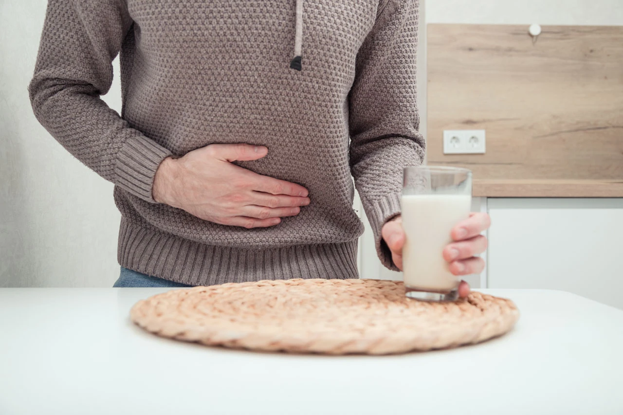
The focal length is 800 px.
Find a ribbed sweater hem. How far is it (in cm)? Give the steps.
Location: (229, 259)
Opposite edges: (119, 253), (356, 266)
Apparent span = sqrt((356 - 119)^2 + (266 - 253)^2) = 237 px
Physical span ≈ 34.6 cm
Distance = focal length * physical span / apparent span = 800 * 34.6 / 237 = 116.8 cm
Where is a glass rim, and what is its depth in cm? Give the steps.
Location: (440, 169)
Opposite edges: (404, 168), (471, 171)
Apparent span = sqrt((471 - 404)^2 + (171 - 168)^2) = 67 px
Physical span ≈ 7.0 cm
Distance = focal length * physical span / apparent span = 800 * 7.0 / 67 = 83.6 cm
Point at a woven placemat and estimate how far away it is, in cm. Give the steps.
Location: (323, 316)
Opposite edges: (130, 313), (516, 319)
Apparent span = sqrt((516 - 130)^2 + (319 - 313)^2) = 386 px
Physical span ≈ 37.4 cm
Distance = focal length * physical span / apparent span = 800 * 37.4 / 386 = 77.5 cm
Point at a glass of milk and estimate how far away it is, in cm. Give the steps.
Location: (431, 228)
Opposite edges: (425, 299), (438, 167)
Apparent span = sqrt((438 - 425)^2 + (299 - 167)^2) = 133 px
Physical span ≈ 14.1 cm
Distance = focal length * physical span / apparent span = 800 * 14.1 / 133 = 84.8 cm
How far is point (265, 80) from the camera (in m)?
1.059
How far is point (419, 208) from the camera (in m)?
0.843
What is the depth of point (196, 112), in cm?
107.7
